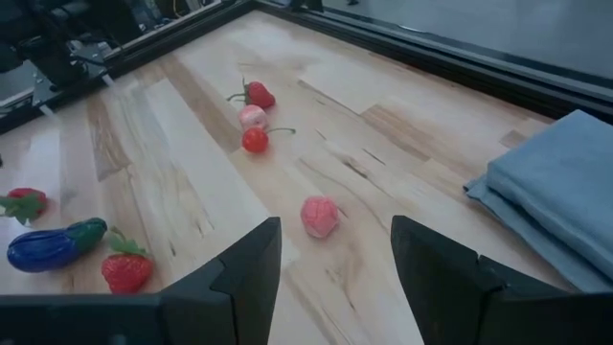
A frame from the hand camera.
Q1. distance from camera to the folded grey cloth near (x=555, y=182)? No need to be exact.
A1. It's about 19 centimeters away.

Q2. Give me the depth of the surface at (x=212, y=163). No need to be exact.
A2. About 32 centimeters.

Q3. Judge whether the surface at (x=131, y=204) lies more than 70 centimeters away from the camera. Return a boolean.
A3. False

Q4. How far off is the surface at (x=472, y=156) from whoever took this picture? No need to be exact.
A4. 24 centimeters or so.

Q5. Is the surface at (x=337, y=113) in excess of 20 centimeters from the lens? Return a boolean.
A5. True

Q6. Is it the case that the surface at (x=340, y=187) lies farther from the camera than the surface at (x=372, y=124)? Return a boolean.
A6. False

